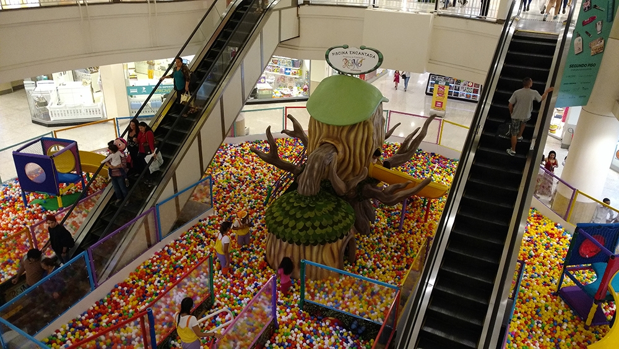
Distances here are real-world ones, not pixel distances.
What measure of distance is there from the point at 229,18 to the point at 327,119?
499cm

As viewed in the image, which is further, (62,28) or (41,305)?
(62,28)

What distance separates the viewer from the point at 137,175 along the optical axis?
9.32 m

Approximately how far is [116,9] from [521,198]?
1040cm

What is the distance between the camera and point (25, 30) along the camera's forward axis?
10.8 meters

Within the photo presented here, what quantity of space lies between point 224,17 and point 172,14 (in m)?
2.07

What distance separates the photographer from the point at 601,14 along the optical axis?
9.63 meters

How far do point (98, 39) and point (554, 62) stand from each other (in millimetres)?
10345

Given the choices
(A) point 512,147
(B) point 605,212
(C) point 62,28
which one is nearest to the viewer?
(A) point 512,147

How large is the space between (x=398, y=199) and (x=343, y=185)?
1.09m

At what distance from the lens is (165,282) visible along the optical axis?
880 cm

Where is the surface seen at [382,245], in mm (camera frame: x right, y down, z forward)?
(1536, 1477, 10156)

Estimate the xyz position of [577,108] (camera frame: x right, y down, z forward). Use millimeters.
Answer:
(9313, -2304, 16875)

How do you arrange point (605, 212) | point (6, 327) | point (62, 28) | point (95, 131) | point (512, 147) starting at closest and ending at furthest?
point (6, 327), point (512, 147), point (605, 212), point (62, 28), point (95, 131)

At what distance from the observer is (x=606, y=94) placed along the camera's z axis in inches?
408

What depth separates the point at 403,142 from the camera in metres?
11.0

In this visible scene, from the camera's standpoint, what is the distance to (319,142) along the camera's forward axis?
8992 millimetres

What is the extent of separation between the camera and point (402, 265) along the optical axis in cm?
955

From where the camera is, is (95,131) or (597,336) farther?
(95,131)

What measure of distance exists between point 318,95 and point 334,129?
0.86 meters

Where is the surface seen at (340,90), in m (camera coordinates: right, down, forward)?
(0.57, -1.58, 9.10)

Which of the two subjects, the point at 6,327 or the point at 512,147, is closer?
the point at 6,327

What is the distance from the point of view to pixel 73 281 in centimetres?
769
